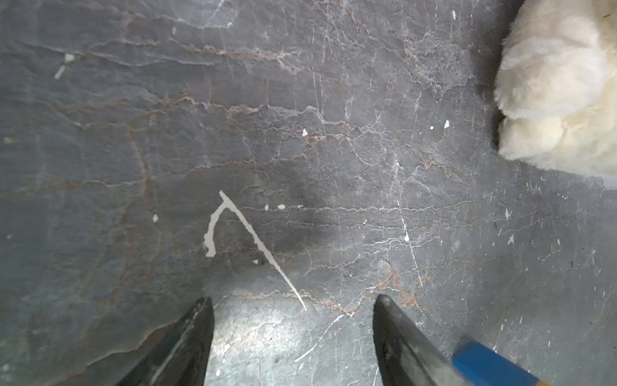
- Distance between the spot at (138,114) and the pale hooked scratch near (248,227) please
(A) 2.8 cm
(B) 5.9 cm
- (B)
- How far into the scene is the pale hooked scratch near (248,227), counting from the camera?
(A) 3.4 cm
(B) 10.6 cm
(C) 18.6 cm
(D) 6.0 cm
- (B)
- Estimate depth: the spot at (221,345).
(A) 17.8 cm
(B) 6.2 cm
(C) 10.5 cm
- (C)
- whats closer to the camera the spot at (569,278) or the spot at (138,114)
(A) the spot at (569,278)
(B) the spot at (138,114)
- (B)
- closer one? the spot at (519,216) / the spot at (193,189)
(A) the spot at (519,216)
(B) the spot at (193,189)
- (B)
